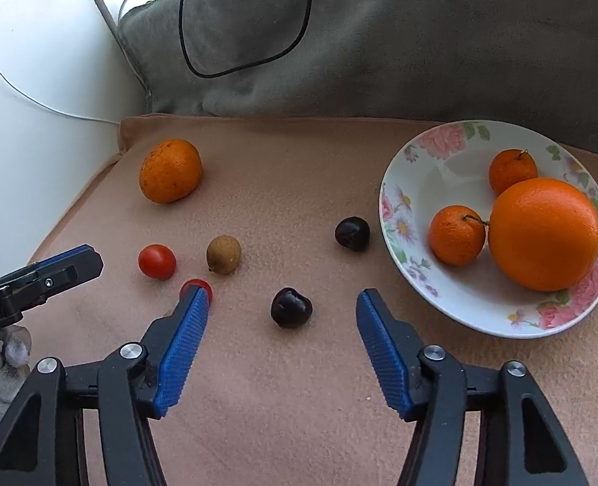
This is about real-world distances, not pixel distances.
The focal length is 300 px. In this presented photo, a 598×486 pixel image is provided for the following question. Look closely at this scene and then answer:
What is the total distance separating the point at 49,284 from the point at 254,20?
0.274 meters

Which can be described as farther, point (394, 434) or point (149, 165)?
point (149, 165)

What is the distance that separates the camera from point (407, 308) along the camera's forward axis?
0.571 ft

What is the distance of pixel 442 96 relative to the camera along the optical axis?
0.691 feet

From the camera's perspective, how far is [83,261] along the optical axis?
151mm

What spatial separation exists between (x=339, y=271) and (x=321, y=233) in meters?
0.035

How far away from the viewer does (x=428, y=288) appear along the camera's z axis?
5.88 inches

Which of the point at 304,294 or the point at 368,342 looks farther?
the point at 304,294

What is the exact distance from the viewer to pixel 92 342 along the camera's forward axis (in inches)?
8.44

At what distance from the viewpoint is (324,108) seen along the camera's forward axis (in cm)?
27.1

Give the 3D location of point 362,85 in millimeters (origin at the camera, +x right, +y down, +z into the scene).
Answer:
(58, -136, 234)

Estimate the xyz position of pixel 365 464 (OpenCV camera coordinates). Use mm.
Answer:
(36, 117, 124)

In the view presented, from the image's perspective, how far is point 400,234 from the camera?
176 mm

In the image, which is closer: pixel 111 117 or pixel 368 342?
pixel 368 342

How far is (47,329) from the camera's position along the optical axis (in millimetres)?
234

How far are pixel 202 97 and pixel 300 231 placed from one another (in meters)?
0.272

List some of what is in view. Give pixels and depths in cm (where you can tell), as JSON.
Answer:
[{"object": "dark cherry", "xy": [291, 308], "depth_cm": 17.7}, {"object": "flowered plate", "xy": [439, 162], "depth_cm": 20.9}, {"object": "peach cloth", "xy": [277, 421], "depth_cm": 15.2}, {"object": "white panel", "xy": [16, 143]}]

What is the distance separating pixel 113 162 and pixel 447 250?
471 mm
